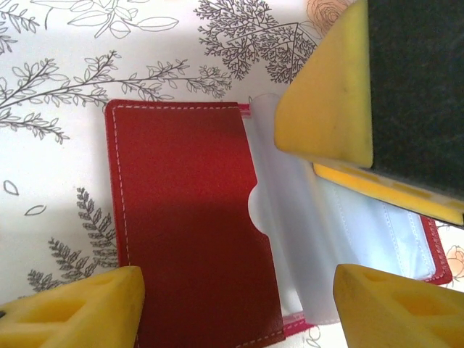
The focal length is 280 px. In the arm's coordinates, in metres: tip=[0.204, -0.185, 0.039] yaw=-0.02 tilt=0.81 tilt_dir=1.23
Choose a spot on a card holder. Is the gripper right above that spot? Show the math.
Card holder: at (181, 217)
Spot straight below the gripper: (224, 275)
Offset right in the image ≈ -0.017 m
Offset up in the image ≈ 0.022 m
Image right, in the arm's axes = (cos(yaw), sin(yaw)) = (cos(-0.02), sin(-0.02)) = (1.000, -0.020)
Image up, in the arm's axes = (-sin(yaw), cos(yaw)) = (0.020, 1.000)
Move = offset right · image right + offset up · image up = -0.017 · (1.000, -0.020) + 0.022 · (0.020, 1.000) = (-0.017, 0.022) m
Target = tip + move = (0.204, -0.185) + (-0.017, 0.022) = (0.187, -0.163) m
Distance to move = √((-0.017)² + 0.022²) = 0.028 m
Lined up (within 0.02 m)? 0.028 ≥ 0.02, so no
